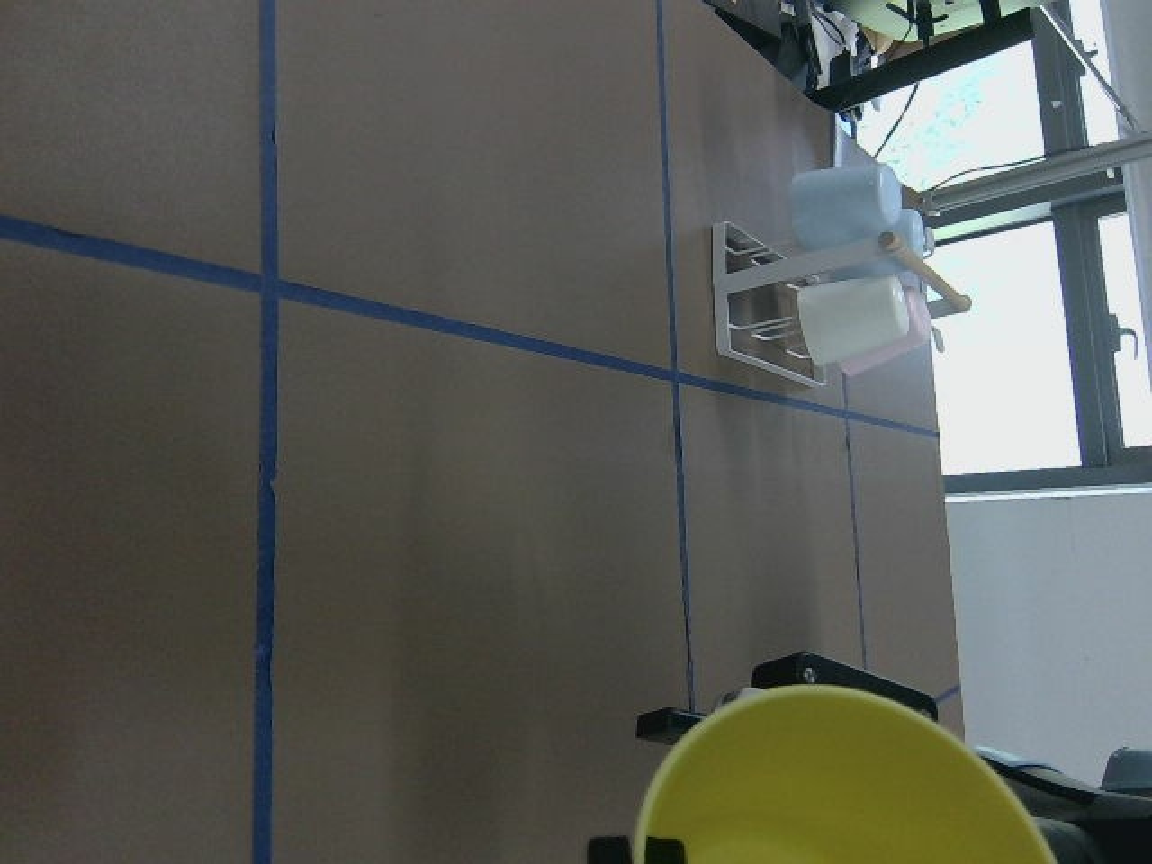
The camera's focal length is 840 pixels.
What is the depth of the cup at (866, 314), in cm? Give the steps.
Real size ~ 8.9 cm
Edge pixels: (802, 328), (906, 307)
Size in the image = sqrt((906 - 802)**2 + (328 - 307)**2) = 106 px
Distance from the camera = focal length * real size / size in the image = 840 * 8.9 / 106 = 70.5 cm
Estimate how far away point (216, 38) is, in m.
0.424
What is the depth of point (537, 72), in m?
0.627
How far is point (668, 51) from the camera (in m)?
0.788
